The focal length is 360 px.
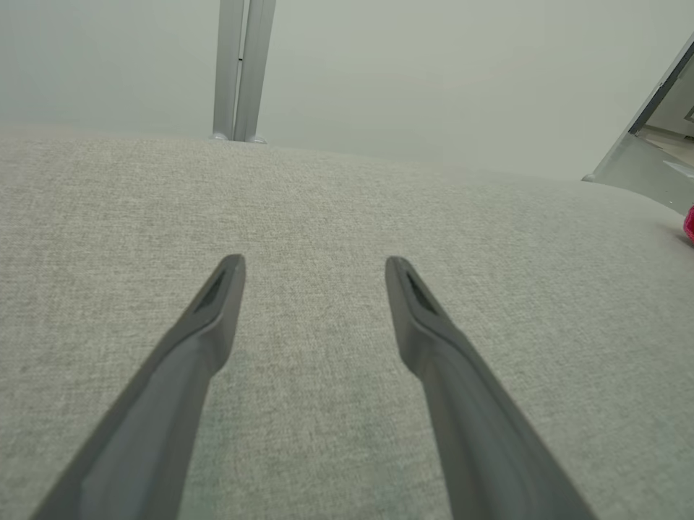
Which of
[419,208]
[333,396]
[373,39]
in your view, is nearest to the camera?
[333,396]

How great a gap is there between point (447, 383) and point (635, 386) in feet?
0.532

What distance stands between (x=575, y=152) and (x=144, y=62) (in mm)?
1003

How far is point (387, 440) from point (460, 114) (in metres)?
0.742

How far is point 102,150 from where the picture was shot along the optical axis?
0.684 feet

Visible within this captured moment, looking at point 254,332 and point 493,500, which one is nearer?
point 493,500

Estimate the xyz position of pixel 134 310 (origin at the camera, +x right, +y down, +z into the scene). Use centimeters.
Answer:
(-8.0, 1.9, 12.5)

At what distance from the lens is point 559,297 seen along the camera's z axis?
0.216 meters

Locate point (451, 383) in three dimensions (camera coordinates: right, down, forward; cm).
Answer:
(2.0, 2.4, 7.1)

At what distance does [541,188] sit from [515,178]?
0.026m

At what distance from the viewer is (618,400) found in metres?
0.167

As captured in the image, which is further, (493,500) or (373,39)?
(373,39)

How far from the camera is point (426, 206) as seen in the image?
0.869ft

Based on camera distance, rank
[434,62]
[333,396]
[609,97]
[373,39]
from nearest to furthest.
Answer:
[333,396], [373,39], [434,62], [609,97]

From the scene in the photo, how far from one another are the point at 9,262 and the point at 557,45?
904 mm

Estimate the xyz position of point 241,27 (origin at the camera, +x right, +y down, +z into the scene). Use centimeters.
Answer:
(-15.1, -34.0, 48.4)

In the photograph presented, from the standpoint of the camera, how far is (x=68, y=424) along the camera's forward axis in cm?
9.2

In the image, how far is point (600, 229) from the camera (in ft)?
1.086

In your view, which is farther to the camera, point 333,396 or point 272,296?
point 272,296

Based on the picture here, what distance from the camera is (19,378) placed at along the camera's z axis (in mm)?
95

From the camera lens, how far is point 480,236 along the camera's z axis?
24.7 centimetres

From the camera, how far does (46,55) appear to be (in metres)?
0.410

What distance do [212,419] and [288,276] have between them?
7.2 centimetres
